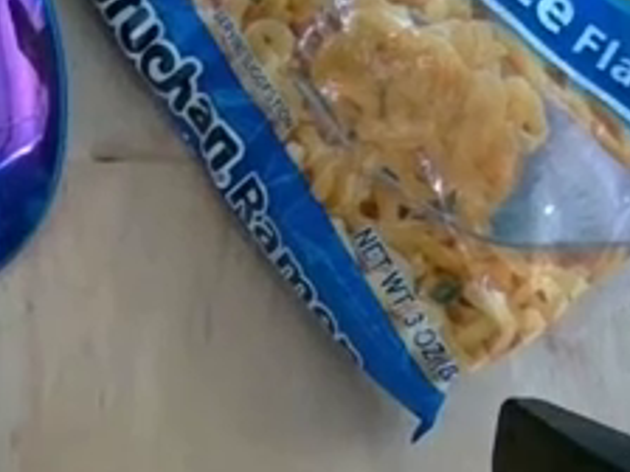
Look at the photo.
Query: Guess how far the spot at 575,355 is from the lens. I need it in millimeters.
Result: Looks like 184 mm.
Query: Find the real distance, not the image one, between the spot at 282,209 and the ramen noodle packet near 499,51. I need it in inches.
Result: Estimated: 1.7 in.
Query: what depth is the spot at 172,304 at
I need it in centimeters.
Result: It's 16.4 cm away.
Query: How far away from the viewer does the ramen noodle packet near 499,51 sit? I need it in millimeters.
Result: Around 157 mm.
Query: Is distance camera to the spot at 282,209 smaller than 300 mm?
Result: yes
